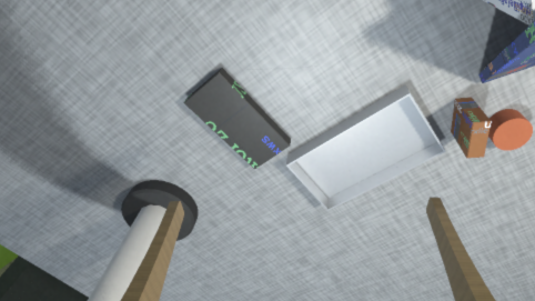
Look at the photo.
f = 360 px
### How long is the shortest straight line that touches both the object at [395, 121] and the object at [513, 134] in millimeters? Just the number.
46

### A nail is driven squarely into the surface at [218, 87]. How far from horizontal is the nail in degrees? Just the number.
90

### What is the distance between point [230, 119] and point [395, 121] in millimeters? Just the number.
172

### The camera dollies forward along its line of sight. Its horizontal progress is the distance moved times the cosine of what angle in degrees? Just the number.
55

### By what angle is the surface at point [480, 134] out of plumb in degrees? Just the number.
90

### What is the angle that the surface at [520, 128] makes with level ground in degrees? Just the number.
0

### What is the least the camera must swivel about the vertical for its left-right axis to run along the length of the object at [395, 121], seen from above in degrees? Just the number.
39

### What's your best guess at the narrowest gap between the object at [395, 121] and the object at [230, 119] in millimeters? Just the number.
14

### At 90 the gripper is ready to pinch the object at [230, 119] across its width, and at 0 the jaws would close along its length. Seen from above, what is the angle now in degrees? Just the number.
52

